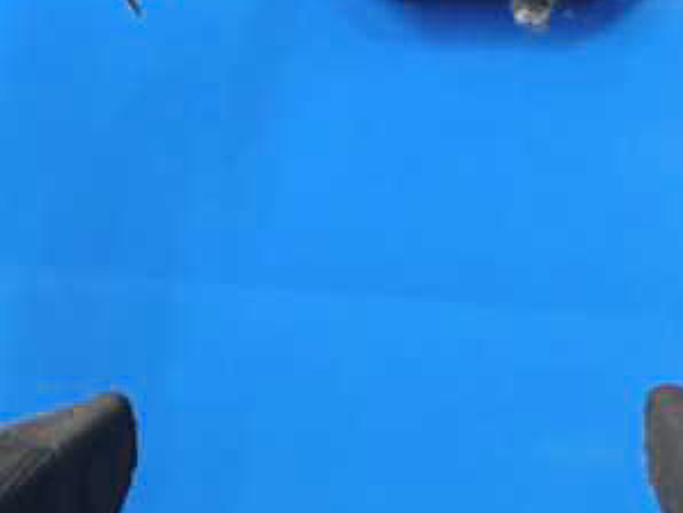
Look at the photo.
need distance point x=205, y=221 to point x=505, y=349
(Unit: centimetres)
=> It comes to 13cm.
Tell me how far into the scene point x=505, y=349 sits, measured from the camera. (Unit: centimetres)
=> Point x=505, y=349 sits about 52cm away.
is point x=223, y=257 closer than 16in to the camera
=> no
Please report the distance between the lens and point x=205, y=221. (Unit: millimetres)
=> Looks like 574mm.
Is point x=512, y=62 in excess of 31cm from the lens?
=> yes
